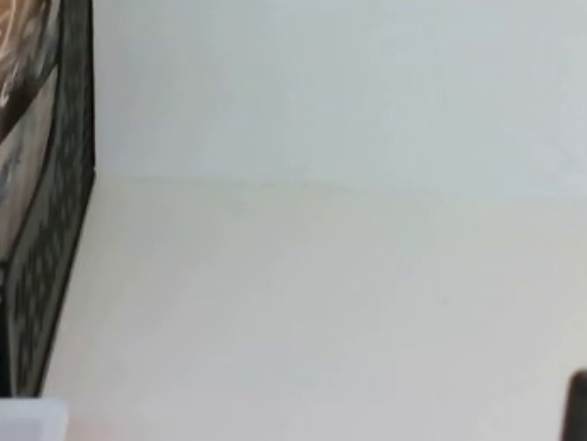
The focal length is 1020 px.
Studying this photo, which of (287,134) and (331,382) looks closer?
(331,382)

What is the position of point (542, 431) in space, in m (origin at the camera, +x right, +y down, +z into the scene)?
(0.114, 0.097, 0.492)

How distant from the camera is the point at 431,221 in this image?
63.9 centimetres

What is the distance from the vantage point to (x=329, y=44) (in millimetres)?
615

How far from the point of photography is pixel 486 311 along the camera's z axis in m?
0.566

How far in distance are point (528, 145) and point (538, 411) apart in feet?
0.679

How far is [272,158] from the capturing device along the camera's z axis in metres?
0.654

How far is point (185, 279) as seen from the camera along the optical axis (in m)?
0.567

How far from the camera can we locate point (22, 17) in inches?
17.49

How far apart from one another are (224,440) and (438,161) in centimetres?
26.5

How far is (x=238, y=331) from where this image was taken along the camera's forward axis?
534 mm

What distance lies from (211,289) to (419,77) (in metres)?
0.188

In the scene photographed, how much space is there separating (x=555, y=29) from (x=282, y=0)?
0.534 feet

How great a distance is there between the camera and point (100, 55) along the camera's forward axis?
614 mm

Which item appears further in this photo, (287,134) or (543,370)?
(287,134)

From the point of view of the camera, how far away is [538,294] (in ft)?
1.916

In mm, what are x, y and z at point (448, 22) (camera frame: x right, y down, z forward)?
(92, -118, 611)

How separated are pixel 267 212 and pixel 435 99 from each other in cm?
12.5

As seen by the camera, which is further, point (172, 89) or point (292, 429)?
point (172, 89)

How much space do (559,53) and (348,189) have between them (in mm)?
152

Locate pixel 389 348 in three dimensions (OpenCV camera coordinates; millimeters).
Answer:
(49, 65, 533)
